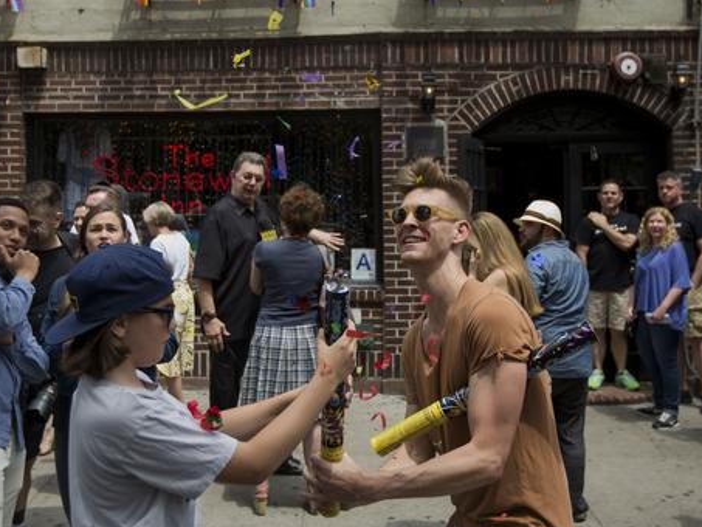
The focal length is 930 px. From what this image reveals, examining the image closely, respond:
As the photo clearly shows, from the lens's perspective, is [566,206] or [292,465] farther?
[566,206]

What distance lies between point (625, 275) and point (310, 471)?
6673 millimetres

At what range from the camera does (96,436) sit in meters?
2.22

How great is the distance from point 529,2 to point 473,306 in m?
7.00

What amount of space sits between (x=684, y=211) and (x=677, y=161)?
75 cm

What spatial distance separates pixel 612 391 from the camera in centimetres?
865

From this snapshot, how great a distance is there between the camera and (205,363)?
29.8ft

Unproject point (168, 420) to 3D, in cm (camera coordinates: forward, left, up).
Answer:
(222, 44, -37)

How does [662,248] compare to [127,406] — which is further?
[662,248]

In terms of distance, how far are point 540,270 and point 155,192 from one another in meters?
4.98

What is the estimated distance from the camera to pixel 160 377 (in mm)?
6393

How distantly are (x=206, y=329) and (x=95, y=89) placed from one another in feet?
13.3

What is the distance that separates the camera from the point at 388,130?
888 cm

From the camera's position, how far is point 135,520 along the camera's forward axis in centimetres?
226

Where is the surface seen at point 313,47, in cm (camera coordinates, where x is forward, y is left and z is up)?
(890, 36, 207)

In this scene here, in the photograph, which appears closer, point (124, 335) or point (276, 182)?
point (124, 335)

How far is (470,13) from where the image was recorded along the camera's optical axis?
8.88 meters

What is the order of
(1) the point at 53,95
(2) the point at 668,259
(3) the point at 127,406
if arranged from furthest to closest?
(1) the point at 53,95 > (2) the point at 668,259 > (3) the point at 127,406

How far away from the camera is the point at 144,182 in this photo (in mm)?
9209

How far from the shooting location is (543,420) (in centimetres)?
259

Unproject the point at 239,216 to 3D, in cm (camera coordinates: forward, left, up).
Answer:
(619, 74, 31)

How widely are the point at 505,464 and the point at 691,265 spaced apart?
21.2 feet

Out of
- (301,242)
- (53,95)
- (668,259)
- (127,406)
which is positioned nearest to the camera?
(127,406)
